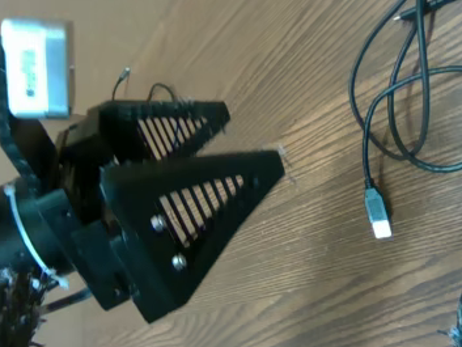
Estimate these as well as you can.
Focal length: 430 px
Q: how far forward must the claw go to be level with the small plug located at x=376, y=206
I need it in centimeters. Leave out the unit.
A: 21.7
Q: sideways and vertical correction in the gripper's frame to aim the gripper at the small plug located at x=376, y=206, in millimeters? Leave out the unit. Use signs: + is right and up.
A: (96, -119)
